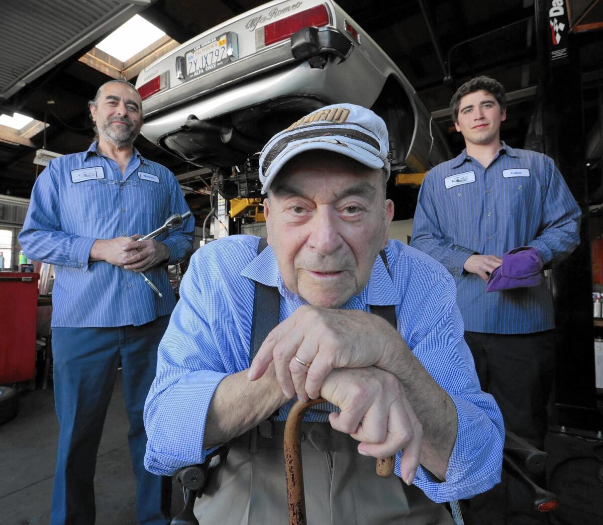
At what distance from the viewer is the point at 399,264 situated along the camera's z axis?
3.08 feet

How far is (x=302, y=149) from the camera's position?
69 cm

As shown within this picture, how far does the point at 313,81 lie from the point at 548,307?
1.59 m

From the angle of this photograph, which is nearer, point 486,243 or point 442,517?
point 442,517

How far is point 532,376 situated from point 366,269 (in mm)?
1144

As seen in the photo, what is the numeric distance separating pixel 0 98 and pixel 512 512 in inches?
199

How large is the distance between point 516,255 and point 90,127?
6160 mm

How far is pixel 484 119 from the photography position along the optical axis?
5.44ft

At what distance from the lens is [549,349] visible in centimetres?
149

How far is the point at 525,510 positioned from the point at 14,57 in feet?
14.8

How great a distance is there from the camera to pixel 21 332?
10.8 feet

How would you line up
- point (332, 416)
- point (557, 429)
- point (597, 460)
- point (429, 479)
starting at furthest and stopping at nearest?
point (557, 429)
point (597, 460)
point (429, 479)
point (332, 416)

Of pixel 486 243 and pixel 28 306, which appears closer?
pixel 486 243

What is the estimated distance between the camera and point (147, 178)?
171cm

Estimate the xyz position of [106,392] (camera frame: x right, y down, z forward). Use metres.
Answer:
(-0.82, 0.55, 1.46)

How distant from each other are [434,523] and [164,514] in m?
1.22

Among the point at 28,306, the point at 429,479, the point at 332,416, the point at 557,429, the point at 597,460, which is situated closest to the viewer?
the point at 332,416

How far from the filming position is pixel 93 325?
1436 mm

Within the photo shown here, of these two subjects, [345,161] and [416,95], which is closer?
[345,161]

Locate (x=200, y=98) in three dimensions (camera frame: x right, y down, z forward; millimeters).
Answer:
(-649, -1054, 2230)

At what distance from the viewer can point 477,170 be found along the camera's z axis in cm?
166

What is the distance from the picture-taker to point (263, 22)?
193cm

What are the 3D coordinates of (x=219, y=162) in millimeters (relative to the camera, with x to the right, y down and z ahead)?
(-630, -772, 2686)
